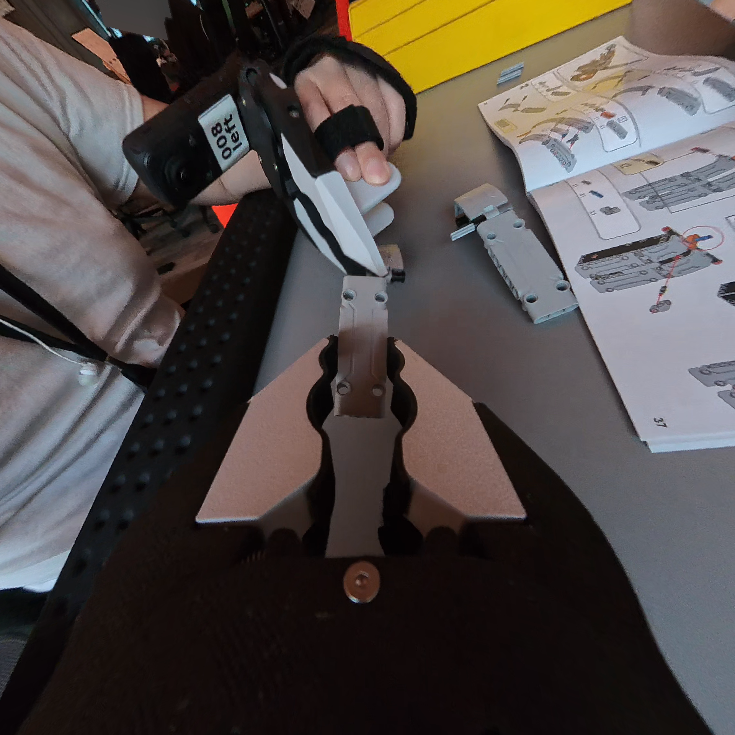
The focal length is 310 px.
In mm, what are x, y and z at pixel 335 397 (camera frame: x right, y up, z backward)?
(-15, -14, -143)

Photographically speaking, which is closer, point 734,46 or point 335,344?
point 335,344

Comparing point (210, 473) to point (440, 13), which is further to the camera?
point (440, 13)

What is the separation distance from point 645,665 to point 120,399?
1.201ft

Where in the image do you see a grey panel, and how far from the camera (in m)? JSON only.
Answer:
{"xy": [363, 338], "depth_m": 0.149}

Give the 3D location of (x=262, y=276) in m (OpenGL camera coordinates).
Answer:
(-0.093, 0.081, -0.274)

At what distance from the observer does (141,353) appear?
0.309 metres

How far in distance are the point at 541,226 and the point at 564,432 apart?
0.462ft

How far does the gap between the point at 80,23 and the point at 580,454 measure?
7.507m

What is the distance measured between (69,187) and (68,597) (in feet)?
1.098

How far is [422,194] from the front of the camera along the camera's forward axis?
276 mm

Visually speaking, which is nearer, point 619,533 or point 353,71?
point 619,533

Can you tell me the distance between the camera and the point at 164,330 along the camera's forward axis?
0.334 metres

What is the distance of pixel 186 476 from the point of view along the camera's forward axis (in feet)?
0.237

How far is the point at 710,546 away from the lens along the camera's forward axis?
10.2cm

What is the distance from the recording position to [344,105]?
18.6cm

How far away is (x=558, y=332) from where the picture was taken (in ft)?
0.526

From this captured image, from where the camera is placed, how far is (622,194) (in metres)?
0.178
